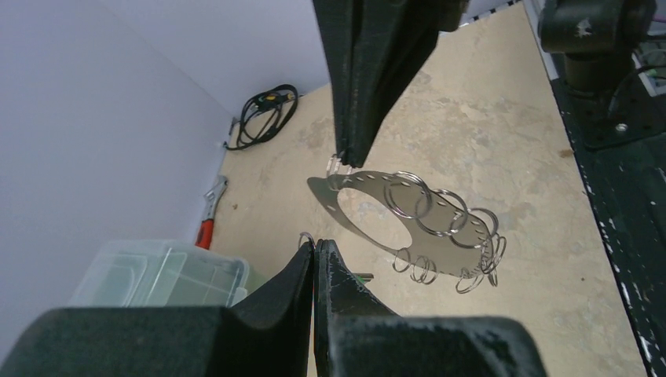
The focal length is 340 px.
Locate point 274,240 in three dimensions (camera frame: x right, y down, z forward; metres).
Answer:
(-0.114, 0.088, 0.603)

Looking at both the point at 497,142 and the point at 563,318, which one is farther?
the point at 497,142

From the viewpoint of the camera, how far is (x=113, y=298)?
374 millimetres

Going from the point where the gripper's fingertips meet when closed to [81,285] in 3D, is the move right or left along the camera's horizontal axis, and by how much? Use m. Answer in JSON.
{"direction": "left", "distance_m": 0.330}

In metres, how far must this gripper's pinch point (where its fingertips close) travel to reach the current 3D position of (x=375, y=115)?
0.065

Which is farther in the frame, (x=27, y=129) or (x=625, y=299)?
(x=27, y=129)

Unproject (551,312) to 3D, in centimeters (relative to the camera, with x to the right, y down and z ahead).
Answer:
(21.1, 12.0, 33.0)

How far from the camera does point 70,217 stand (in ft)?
1.922

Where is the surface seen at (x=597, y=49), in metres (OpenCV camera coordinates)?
(0.258, -0.141, 0.332)

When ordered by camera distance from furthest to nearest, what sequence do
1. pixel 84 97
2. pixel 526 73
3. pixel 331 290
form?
pixel 84 97
pixel 526 73
pixel 331 290

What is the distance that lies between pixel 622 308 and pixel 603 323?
0.072 ft

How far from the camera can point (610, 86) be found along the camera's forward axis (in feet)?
1.241

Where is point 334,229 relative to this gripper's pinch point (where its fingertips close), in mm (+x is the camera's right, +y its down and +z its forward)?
(3, 37, 389)

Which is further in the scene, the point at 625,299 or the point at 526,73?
the point at 526,73

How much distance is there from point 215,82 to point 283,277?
34.71 inches

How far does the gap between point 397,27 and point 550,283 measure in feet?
1.092

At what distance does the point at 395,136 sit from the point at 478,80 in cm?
15.6

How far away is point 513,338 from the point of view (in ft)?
0.106

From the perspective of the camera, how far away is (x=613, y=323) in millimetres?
302

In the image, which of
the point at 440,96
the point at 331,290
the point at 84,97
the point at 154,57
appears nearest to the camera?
the point at 331,290

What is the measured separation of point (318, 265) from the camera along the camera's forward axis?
0.399 ft

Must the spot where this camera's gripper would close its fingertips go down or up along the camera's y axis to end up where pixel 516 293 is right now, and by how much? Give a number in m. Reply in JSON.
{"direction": "down", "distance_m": 0.084}

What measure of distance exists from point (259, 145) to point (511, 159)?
0.552 meters

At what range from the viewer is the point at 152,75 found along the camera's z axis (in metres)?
0.777

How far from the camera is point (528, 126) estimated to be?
44.4 cm

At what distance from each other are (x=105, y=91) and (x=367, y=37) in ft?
2.455

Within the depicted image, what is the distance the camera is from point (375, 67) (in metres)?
0.133
